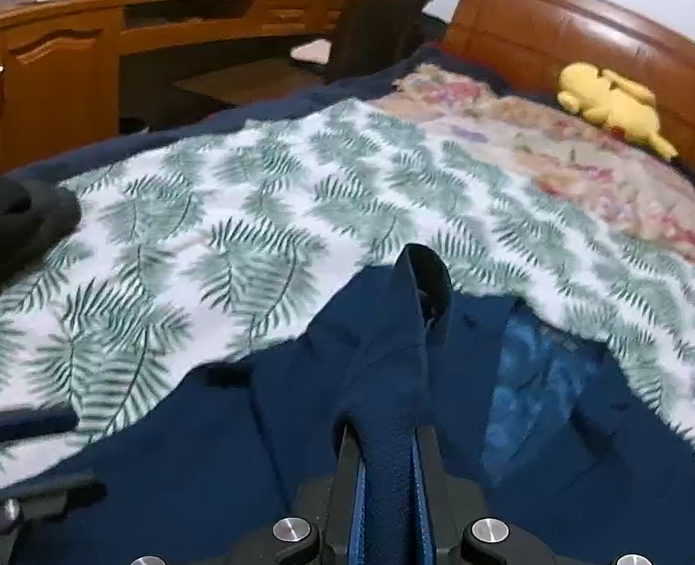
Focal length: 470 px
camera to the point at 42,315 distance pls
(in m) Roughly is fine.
0.40

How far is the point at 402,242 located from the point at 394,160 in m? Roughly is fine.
0.28

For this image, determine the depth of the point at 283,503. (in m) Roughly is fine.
0.30

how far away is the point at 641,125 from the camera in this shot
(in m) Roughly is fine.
1.27

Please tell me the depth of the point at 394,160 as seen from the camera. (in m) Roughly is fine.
0.84

